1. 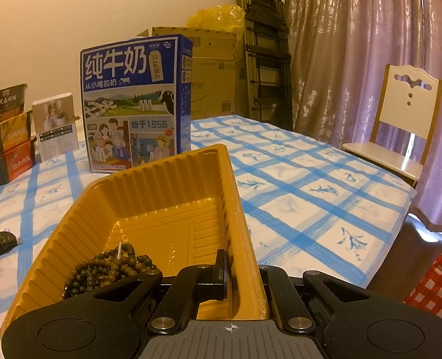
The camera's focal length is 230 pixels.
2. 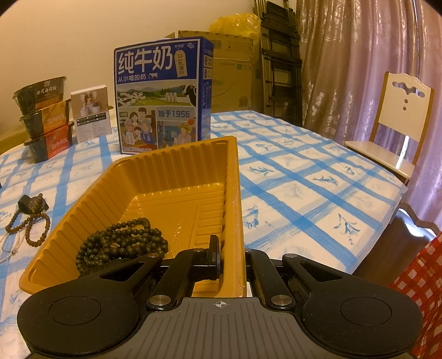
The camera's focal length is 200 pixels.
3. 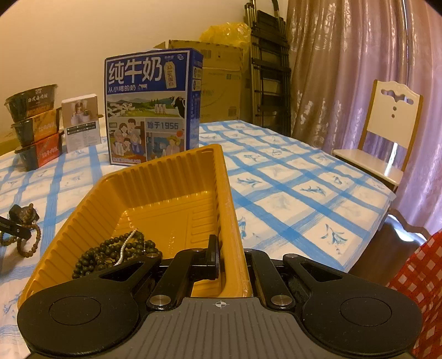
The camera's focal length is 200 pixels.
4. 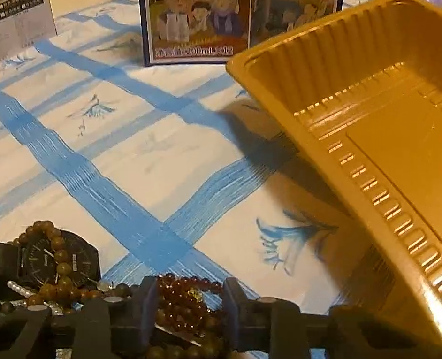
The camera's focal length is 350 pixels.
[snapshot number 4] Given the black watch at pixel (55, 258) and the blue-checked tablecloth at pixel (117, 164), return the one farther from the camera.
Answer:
The blue-checked tablecloth
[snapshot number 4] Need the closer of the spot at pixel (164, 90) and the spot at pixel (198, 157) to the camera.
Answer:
The spot at pixel (198, 157)
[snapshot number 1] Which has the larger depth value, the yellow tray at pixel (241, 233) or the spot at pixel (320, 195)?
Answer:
The spot at pixel (320, 195)
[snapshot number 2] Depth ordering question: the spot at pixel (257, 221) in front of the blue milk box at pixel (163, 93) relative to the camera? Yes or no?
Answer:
Yes
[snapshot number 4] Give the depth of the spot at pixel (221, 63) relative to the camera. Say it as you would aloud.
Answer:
Thirty-nine centimetres
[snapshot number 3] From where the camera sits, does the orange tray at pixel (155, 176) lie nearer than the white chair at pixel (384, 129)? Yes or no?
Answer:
Yes
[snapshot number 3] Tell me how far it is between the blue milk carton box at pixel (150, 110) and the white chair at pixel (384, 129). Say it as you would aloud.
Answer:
One hundred thirty-three centimetres
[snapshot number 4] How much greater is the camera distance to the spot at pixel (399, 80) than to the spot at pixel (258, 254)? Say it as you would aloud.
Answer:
Ten centimetres
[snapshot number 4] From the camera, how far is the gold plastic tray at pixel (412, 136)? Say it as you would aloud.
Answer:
Twenty-six centimetres
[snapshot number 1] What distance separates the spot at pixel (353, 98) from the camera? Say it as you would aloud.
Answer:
One hundred thirty centimetres
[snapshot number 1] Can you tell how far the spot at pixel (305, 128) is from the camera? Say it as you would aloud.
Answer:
One hundred seventy-one centimetres
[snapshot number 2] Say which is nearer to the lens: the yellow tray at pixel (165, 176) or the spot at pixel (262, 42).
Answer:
The yellow tray at pixel (165, 176)
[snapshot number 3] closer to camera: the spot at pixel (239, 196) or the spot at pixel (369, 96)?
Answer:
The spot at pixel (239, 196)
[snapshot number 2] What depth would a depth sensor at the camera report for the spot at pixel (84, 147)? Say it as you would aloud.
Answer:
Fifty-five centimetres
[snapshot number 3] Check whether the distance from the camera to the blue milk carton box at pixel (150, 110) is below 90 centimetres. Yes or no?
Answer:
Yes
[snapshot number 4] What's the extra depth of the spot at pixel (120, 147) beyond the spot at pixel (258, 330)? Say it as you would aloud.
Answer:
Eighteen centimetres
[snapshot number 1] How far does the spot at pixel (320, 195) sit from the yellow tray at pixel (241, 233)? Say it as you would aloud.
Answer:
Thirty-five centimetres
